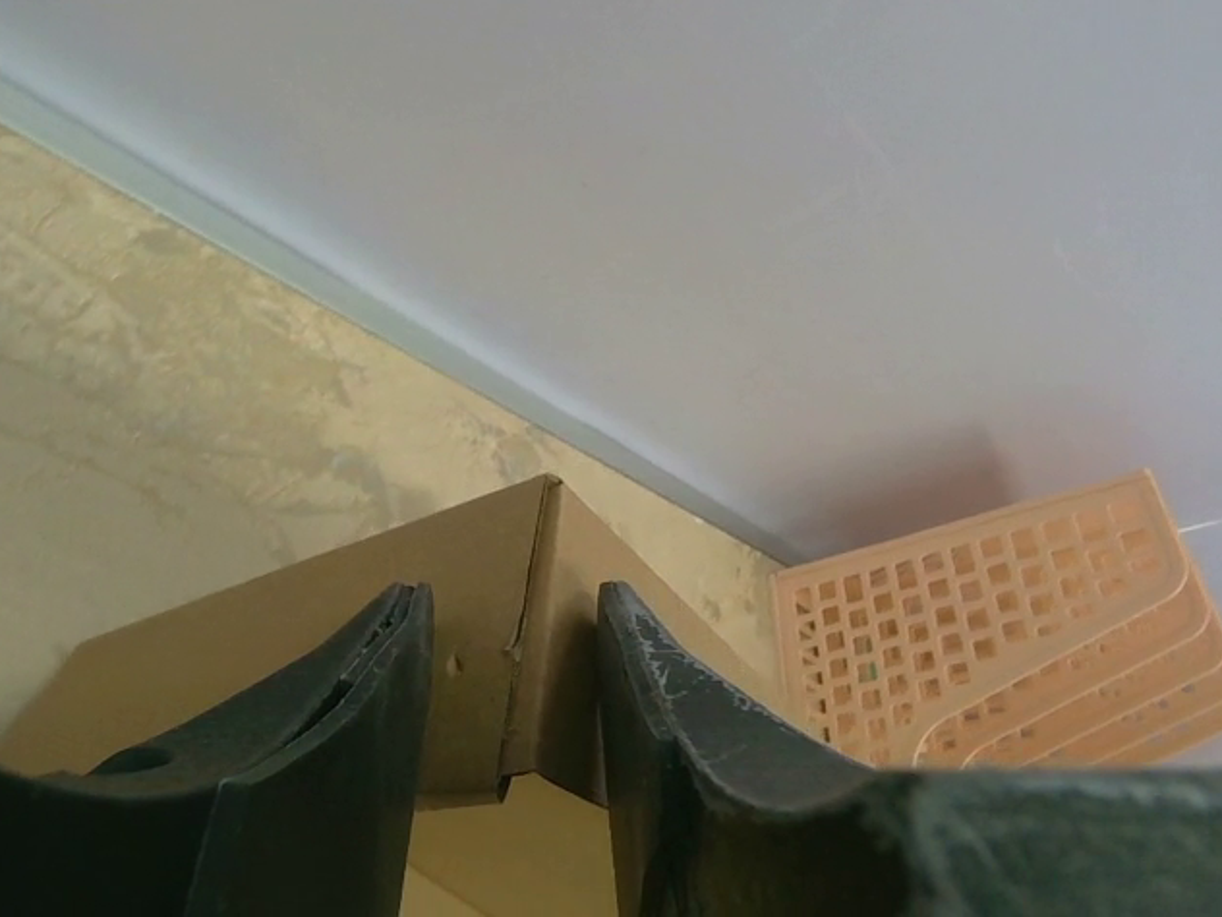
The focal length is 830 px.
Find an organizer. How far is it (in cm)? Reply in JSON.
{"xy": [996, 637], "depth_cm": 55.0}
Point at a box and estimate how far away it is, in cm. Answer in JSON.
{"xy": [517, 554], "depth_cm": 14.5}
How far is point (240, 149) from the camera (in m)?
0.37
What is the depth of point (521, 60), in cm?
33.6
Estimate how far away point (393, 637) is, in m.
0.11
